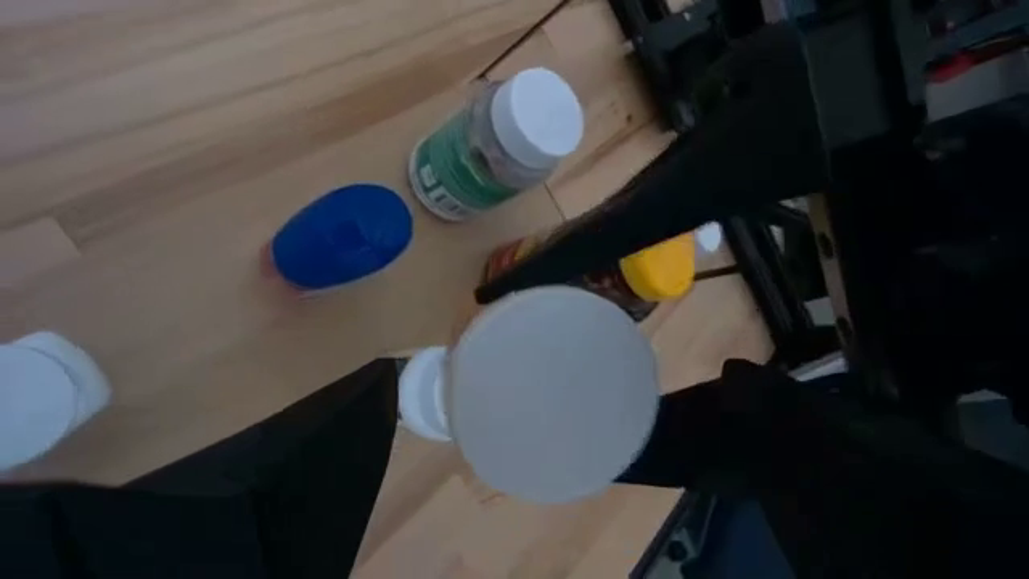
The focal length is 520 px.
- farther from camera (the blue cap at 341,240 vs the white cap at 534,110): white cap
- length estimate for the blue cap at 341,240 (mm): 62
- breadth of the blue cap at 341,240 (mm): 38
